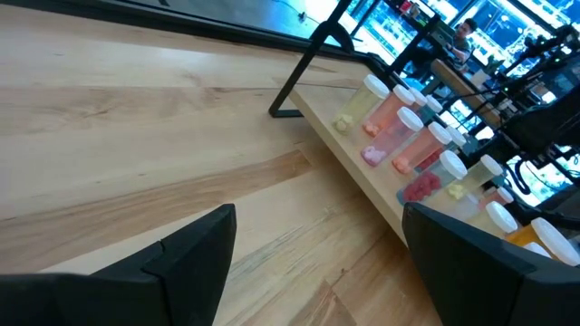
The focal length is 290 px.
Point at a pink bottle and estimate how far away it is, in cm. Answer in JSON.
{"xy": [397, 131], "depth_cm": 27.7}
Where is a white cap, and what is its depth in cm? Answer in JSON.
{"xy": [502, 217], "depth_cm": 23.3}
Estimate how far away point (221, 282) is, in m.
0.09
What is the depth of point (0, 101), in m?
0.18
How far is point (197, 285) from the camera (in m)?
0.07
